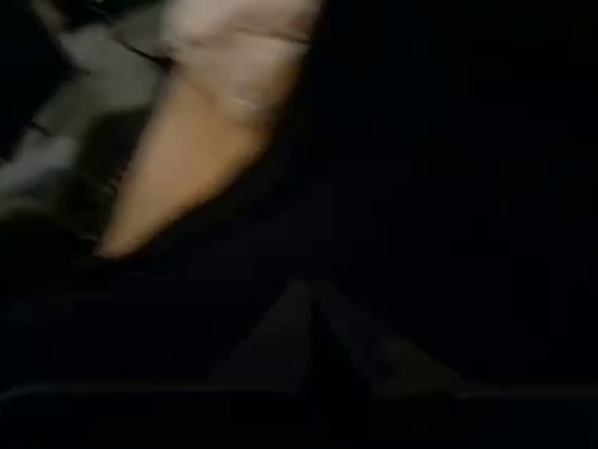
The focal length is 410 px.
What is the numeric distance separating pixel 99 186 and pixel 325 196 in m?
0.193

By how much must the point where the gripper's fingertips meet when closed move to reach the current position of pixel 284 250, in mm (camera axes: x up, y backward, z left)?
(3, -136, 12)

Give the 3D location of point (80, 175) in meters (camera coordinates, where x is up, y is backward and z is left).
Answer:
(0.039, -0.306, 0.172)

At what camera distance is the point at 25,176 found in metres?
0.299

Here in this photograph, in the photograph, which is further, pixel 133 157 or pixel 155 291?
pixel 133 157

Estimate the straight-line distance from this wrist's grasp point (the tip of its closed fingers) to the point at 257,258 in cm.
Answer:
14.1

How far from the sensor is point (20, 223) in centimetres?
28.4

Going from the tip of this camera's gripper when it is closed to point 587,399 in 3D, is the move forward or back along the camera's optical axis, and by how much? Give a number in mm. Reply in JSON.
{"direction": "back", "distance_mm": 74}

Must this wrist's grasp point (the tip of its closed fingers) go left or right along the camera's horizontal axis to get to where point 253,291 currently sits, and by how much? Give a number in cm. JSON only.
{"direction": "left", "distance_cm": 3.0}

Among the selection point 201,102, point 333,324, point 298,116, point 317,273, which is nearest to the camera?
point 333,324

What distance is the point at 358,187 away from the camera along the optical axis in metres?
0.253

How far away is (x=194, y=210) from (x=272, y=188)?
0.062m

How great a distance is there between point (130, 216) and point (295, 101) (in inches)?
6.24

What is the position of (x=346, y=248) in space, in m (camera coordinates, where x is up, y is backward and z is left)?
(-0.014, -0.232, -0.027)

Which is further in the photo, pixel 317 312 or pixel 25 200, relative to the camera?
pixel 25 200

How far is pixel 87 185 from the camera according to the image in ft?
1.014

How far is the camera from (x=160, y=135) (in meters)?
0.372

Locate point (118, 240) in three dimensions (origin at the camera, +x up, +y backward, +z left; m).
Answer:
(-0.012, -0.303, 0.139)

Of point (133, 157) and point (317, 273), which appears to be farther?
point (133, 157)

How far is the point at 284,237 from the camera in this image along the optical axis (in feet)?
0.820

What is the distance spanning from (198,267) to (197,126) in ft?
0.518

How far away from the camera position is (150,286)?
261 mm

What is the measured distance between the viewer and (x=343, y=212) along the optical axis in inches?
9.70

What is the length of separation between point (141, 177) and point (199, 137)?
6.1cm

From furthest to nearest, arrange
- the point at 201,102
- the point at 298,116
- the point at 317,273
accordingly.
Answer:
the point at 201,102, the point at 298,116, the point at 317,273

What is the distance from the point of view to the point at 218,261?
10.07 inches
